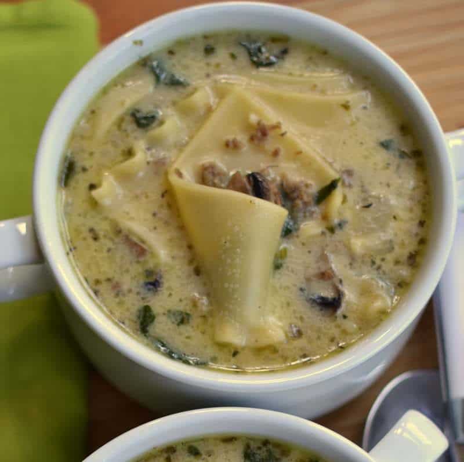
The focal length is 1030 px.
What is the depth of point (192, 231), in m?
0.287
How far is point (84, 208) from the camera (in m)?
0.293
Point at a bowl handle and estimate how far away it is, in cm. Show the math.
Pixel: (411, 440)
Edges: (369, 453), (442, 433)
Size in the image = sqrt((442 - 369)^2 + (453 - 433)^2) = 76 px
Physical size ≈ 2.0 cm
Depth = focal length * physical size / size in the image = 1030 * 2.0 / 76 = 27.1 cm
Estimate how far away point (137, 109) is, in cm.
30.8
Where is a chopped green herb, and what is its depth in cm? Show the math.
Pixel: (177, 354)
Edges: (153, 342), (203, 365)
Size in the image = sqrt((203 - 153)^2 + (365 - 342)^2) = 55 px
Physical size ≈ 1.5 cm
Depth = focal length * physical size / size in the image = 1030 * 1.5 / 55 = 28.1 cm
